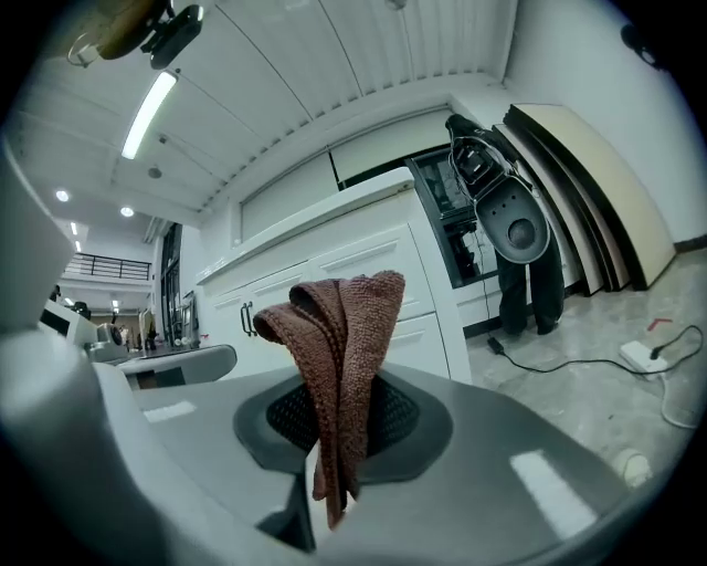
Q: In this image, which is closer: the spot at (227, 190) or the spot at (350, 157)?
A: It's the spot at (350, 157).
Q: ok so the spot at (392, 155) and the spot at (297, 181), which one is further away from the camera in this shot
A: The spot at (297, 181) is more distant.
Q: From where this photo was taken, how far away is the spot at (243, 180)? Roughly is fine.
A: Maybe 2.2 meters.
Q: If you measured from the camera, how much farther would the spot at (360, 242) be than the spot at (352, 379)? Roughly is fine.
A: Around 0.3 meters, I think.
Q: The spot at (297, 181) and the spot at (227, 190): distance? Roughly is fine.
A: Around 1.5 meters, point to point.
